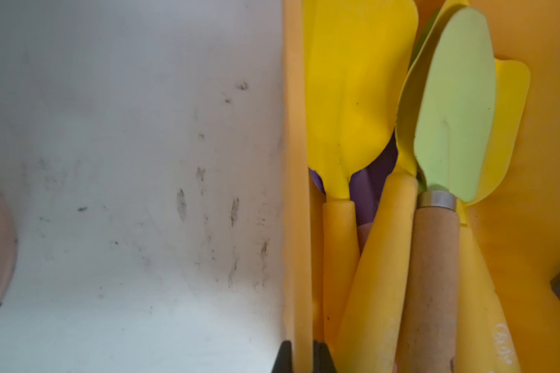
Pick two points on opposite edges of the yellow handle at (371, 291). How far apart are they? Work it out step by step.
Actual span: about 2.4 cm
Edges: (351, 288), (404, 296)
Span in the image = sqrt((404 - 351)^2 + (296 - 288)^2) = 54 px
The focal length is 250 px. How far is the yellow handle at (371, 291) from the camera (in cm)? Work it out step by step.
Depth = focal length * actual span / span in the image = 250 * 2.4 / 54 = 11.1 cm
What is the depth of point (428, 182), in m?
0.127
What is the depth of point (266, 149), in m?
0.140
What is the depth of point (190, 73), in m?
0.128
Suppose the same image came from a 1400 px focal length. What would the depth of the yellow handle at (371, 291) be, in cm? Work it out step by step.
Depth = focal length * actual span / span in the image = 1400 * 2.4 / 54 = 62.2 cm
